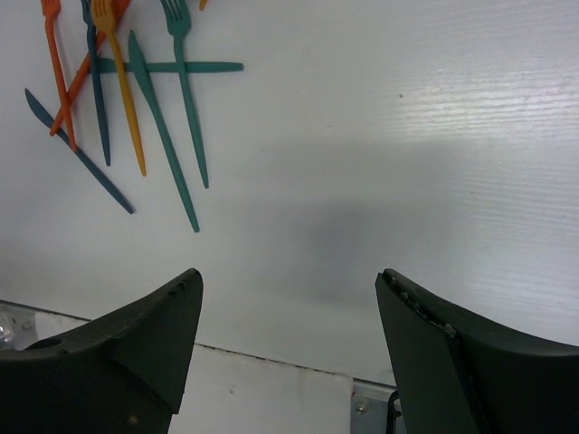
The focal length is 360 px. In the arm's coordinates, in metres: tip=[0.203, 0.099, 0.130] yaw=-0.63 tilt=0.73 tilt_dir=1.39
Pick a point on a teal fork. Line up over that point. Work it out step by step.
Teal fork: at (175, 15)
Where the gripper would land: (358, 214)
Error right in the image ≈ -0.156 m
Error up in the image ≈ 0.163 m
Image right, in the arm's axes = (cos(yaw), sin(yaw)) = (cos(-0.63), sin(-0.63)) = (0.808, -0.589)
Image up, in the arm's axes = (-sin(yaw), cos(yaw)) = (0.589, 0.808)
Move = error right × image right + error up × image up = -0.156 × (0.808, -0.589) + 0.163 × (0.589, 0.808) = (-0.030, 0.224) m
New position = tip + move = (0.203, 0.099) + (-0.030, 0.224) = (0.173, 0.323) m
Length of the move = √((-0.030)² + 0.224²) = 0.226 m
Lined up to begin with (within 0.02 m)? 0.226 ≥ 0.02, so no
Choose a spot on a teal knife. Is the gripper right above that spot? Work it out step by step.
Teal knife: at (136, 54)
Where the gripper would land: (358, 214)
Error right in the image ≈ -0.201 m
Error up in the image ≈ 0.137 m
Image right, in the arm's axes = (cos(yaw), sin(yaw)) = (cos(-0.63), sin(-0.63)) = (0.808, -0.589)
Image up, in the arm's axes = (-sin(yaw), cos(yaw)) = (0.589, 0.808)
Move = error right × image right + error up × image up = -0.201 × (0.808, -0.589) + 0.137 × (0.589, 0.808) = (-0.082, 0.229) m
New position = tip + move = (0.203, 0.099) + (-0.082, 0.229) = (0.121, 0.328) m
Length of the move = √((-0.082)² + 0.229²) = 0.243 m
Lined up (within 0.02 m)? 0.243 ≥ 0.02, so no
